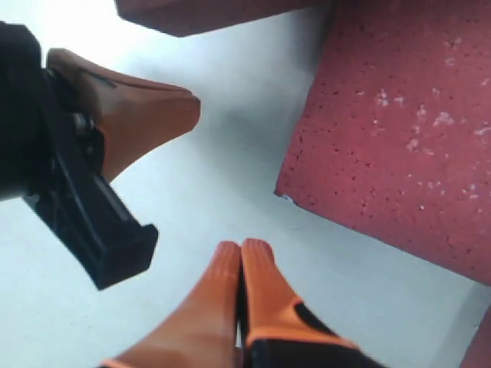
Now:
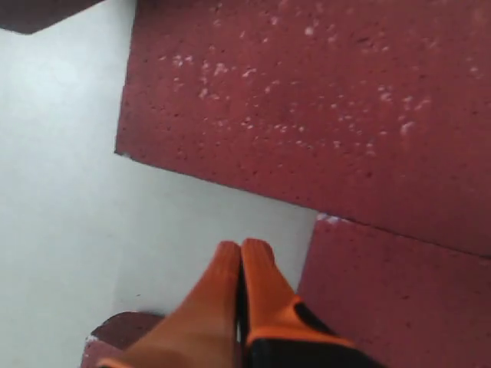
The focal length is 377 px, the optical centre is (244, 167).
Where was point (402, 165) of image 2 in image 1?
out of view
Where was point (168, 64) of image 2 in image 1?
[367, 102]
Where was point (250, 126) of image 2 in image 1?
[473, 196]
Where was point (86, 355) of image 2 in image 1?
out of view
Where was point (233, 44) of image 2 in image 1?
[470, 90]
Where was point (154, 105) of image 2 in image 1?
[338, 148]
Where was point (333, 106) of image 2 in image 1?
out of view
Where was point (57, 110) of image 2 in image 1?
hidden
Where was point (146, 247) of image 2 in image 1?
hidden
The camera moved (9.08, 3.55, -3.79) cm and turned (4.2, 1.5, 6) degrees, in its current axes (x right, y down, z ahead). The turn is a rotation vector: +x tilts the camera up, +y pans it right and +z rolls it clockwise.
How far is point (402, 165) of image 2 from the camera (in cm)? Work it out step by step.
Match in image 1: out of view, so can't triangulate
Depth by eye ≈ 17.9 cm
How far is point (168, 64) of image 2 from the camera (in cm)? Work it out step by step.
Match in image 1: (367, 102)
Lens distortion: small
Corrected for the turn = (367, 102) rotated by (-4.2, -1.5, -6) degrees = (349, 119)
Shift in x = 349 - 168 = 181 px
Pixels from centre = 349 - 244 = 105 px
Depth = (focal length × move right - pixels from centre × move ahead) / shift = (377 × 9.08 - 105 × (-3.79)) / 181 = (3423.16 - (-397.95)) / 181 = 3821.11 / 181 = 21.1 cm
